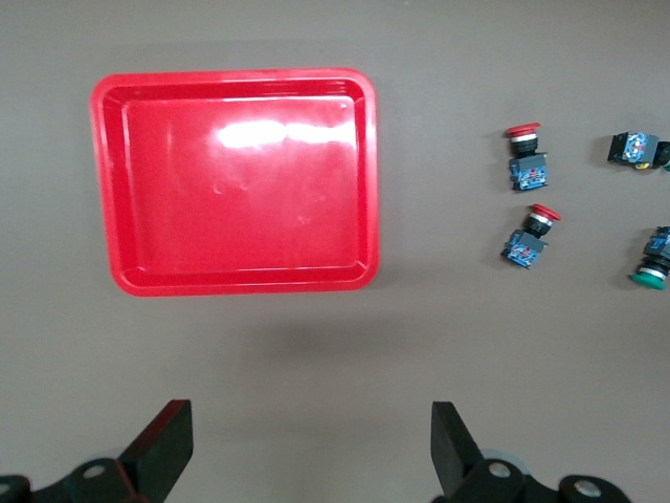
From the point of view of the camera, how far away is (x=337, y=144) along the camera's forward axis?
0.503 meters

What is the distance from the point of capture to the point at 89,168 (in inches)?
19.80

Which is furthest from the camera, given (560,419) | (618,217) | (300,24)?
(560,419)

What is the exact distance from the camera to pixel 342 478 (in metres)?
0.580

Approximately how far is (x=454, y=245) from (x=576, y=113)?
22.2cm

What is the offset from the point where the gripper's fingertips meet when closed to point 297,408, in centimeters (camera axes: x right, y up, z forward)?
(-4.6, -14.8, 39.6)

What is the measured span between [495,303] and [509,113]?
0.801 ft

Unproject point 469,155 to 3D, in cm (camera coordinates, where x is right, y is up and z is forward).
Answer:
(16.6, 12.7, 51.1)

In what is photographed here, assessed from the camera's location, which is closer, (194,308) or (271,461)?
(194,308)

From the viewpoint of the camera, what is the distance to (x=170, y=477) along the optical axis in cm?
13.2

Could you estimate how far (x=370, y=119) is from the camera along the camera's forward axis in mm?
475

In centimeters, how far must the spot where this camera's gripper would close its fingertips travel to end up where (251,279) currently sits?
36.5

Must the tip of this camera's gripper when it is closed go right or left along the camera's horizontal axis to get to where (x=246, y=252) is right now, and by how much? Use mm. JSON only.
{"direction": "left", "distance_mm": 108}

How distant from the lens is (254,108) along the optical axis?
0.494 metres

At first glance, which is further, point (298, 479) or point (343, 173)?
point (298, 479)

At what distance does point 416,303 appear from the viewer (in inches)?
21.26

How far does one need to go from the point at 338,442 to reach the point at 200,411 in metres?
0.198

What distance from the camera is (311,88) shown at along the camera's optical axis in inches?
18.86

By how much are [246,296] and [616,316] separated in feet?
1.644

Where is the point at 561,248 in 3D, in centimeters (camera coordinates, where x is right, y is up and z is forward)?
(29.5, 1.0, 53.3)

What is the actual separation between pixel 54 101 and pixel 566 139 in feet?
2.088

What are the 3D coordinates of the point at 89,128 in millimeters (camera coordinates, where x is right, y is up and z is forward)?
(-306, 157, 495)

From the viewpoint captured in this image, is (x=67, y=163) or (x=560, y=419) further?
(x=560, y=419)

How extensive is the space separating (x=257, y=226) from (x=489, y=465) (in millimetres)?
445

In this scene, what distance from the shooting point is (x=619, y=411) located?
0.571 meters

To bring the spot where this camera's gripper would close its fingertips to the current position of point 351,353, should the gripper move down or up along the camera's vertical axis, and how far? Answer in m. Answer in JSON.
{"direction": "down", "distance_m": 0.070}

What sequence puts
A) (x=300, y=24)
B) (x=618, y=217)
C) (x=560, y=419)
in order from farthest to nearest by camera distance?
(x=560, y=419) → (x=618, y=217) → (x=300, y=24)
